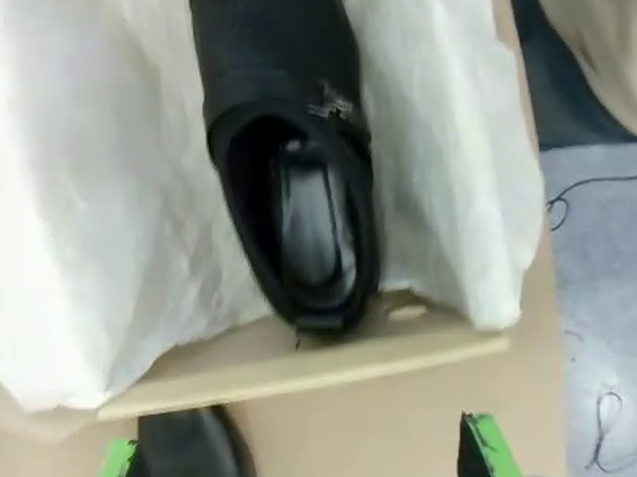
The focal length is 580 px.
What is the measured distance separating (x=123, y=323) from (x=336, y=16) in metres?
0.202

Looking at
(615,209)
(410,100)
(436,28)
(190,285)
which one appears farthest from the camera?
(615,209)

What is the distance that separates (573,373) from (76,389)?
4.204ft

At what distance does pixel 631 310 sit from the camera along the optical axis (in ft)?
4.132

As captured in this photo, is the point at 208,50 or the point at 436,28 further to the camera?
the point at 208,50

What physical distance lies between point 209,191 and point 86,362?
0.480 ft

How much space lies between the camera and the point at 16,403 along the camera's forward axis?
0.332 metres

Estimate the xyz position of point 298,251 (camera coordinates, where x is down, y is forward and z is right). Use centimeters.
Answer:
(0.7, 30.5, -1.0)

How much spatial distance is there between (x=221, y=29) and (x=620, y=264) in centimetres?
122.8

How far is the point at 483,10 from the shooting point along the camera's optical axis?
0.266 meters

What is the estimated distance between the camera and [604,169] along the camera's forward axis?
1212mm

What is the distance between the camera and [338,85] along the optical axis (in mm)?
291

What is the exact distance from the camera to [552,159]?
1.216 meters

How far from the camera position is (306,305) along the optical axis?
30.2 centimetres

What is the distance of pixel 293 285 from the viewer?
0.304 meters

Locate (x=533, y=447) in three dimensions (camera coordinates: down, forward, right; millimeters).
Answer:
(154, 394, 160)

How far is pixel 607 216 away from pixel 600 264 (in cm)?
11.3

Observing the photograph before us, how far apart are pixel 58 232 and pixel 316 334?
144mm

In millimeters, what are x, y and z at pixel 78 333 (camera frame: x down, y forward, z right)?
(47, 270, -119)

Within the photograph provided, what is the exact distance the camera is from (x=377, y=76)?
310mm

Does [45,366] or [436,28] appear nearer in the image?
[436,28]

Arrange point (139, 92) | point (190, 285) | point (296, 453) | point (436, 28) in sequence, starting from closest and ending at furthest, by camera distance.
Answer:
point (436, 28) → point (139, 92) → point (190, 285) → point (296, 453)

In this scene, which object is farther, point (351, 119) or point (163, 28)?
point (163, 28)
